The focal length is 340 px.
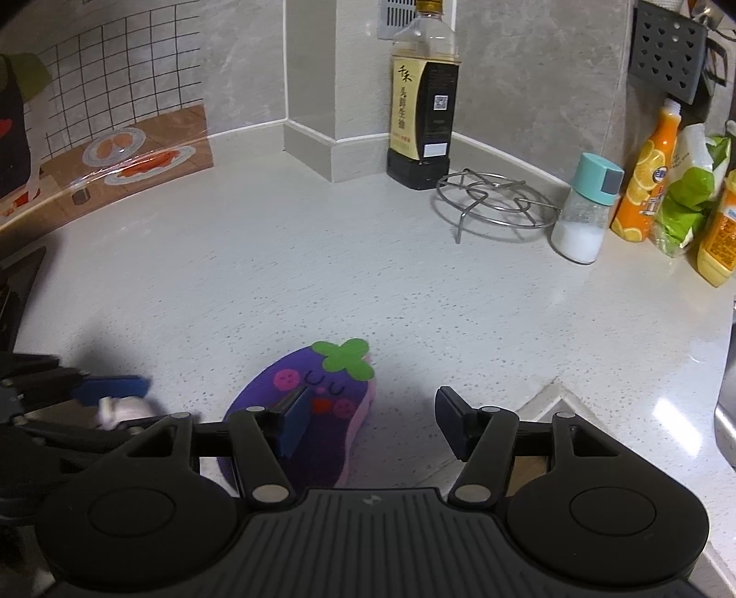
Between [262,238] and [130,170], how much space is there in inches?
13.36

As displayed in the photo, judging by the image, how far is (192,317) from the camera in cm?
25.8

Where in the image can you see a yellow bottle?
(720, 239)

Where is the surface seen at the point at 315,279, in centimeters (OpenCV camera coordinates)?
(-4.9, -2.7, 29.7)

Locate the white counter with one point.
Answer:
(368, 276)

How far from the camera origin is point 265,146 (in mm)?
550

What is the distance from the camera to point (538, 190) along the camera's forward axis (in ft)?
1.286

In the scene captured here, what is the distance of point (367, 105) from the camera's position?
0.414m

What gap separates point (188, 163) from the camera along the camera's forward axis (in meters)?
0.490

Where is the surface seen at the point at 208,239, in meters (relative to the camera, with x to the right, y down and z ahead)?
(-0.181, -0.079, 0.345)

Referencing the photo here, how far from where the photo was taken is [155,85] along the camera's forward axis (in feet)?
1.237

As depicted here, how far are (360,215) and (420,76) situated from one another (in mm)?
191

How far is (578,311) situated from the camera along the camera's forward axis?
276 millimetres

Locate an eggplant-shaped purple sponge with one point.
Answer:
(317,405)

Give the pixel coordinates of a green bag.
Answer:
(690,198)

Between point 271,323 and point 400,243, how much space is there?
0.519 ft

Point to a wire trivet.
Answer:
[497, 203]

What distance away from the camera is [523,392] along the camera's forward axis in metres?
0.215

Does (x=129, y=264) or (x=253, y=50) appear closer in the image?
(x=129, y=264)

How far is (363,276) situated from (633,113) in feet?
1.340

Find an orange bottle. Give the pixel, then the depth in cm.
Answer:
[649,184], 32.4 cm

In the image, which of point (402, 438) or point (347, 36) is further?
point (347, 36)
